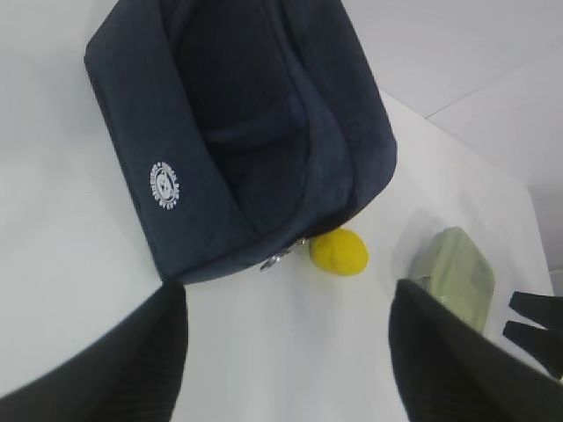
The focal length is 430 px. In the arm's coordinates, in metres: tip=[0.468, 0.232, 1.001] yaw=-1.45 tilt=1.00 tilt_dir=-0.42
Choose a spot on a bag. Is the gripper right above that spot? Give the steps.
Bag: at (255, 132)
Going straight down, the gripper lands at: (57, 361)
Offset right in the picture ≈ 0.040 m
Offset up in the picture ≈ 0.117 m
Picture right, in the arm's axes = (cos(yaw), sin(yaw)) = (cos(-1.45), sin(-1.45)) = (0.121, -0.993)
Picture up, in the arm's axes = (-sin(yaw), cos(yaw)) = (0.993, 0.121)
Move = offset right × picture right + offset up × picture up = 0.040 × (0.121, -0.993) + 0.117 × (0.993, 0.121) = (0.121, -0.026) m
Target = tip + move = (0.468, 0.232) + (0.121, -0.026) = (0.589, 0.206) m
Length of the move = √(0.121² + (-0.026)²) = 0.124 m
Lined up (within 0.02 m)? 0.124 ≥ 0.02, so no
